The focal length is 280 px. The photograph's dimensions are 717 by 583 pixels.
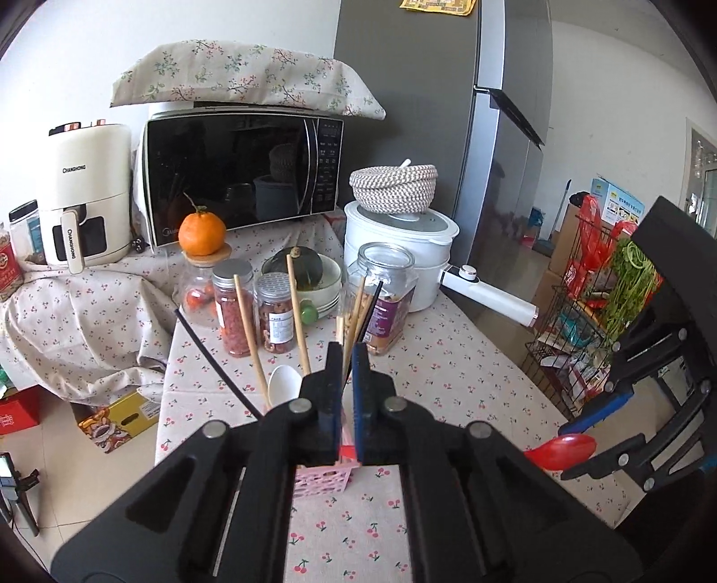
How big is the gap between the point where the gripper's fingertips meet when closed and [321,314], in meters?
0.361

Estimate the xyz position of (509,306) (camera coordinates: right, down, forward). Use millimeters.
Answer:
(299, 46, 439)

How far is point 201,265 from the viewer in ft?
1.323

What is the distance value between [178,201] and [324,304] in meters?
0.335

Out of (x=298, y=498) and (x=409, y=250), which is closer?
(x=298, y=498)

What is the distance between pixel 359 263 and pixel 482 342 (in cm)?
30.6

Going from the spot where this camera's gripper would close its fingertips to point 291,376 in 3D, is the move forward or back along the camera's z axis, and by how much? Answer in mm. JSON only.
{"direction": "forward", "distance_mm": 101}

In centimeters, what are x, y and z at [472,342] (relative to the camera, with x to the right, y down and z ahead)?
(25.0, 12.0, 49.4)

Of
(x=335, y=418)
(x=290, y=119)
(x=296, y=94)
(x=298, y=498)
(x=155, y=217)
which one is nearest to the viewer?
(x=335, y=418)

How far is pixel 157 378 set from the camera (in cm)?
48.2

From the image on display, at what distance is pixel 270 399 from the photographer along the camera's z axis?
0.221m

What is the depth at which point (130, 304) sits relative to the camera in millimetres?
419

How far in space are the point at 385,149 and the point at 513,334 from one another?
2.985ft

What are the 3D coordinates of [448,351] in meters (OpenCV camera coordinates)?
(0.187, 0.128, 0.467)

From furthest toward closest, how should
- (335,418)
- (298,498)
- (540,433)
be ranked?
(540,433), (298,498), (335,418)

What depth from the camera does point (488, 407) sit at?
14.01 inches

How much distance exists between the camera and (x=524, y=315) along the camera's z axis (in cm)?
42.2

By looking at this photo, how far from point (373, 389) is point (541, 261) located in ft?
8.457

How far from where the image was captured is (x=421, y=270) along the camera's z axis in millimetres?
484

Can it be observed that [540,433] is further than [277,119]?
No

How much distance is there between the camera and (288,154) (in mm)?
540

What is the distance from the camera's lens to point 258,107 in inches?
17.67

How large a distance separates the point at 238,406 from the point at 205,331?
0.170m

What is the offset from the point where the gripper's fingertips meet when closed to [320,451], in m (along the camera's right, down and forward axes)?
(-0.007, 0.013, -0.064)

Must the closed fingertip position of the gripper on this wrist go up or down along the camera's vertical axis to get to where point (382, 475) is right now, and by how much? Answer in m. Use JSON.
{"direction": "down", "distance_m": 0.193}

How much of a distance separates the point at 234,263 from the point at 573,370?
2.379 ft
